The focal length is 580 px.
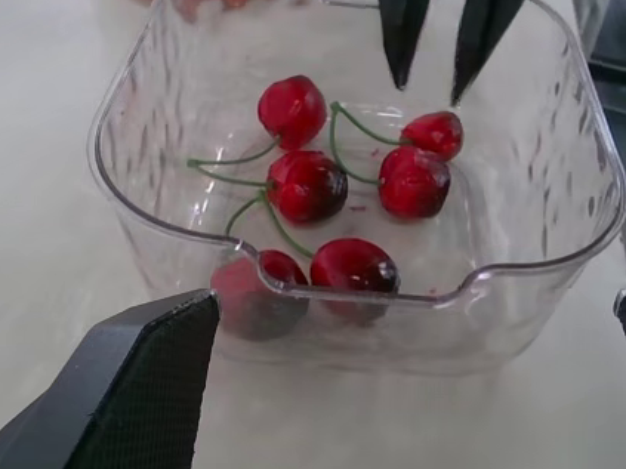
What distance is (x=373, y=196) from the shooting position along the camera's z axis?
251mm

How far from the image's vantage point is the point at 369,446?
0.179 metres

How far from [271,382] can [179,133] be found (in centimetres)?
11.6

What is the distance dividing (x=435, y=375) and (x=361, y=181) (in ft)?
0.308

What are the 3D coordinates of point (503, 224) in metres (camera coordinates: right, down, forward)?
(0.082, -0.005, 0.245)

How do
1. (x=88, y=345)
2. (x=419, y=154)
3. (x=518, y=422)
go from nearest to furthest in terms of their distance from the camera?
1. (x=88, y=345)
2. (x=518, y=422)
3. (x=419, y=154)

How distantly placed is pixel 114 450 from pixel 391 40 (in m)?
0.165

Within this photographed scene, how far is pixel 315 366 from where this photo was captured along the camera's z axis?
0.195m

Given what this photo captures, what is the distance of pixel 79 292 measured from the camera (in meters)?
0.210

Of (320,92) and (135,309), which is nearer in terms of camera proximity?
(135,309)

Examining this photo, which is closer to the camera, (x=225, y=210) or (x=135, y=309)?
(x=135, y=309)

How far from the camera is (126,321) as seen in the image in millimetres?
80

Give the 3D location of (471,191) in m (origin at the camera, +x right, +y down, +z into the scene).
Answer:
(0.071, -0.019, 0.256)

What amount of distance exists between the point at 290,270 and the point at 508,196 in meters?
0.110

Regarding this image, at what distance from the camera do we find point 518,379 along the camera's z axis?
197 mm

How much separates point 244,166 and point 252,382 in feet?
0.336

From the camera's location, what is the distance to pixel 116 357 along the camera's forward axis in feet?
0.233

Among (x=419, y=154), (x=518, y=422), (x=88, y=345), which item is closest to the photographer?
(x=88, y=345)

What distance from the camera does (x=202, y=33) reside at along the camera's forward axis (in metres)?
0.244

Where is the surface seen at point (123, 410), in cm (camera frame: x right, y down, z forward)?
(-2.1, 2.0, 6.7)

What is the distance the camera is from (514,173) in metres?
0.252

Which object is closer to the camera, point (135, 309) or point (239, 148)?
point (135, 309)

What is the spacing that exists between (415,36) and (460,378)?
116 mm
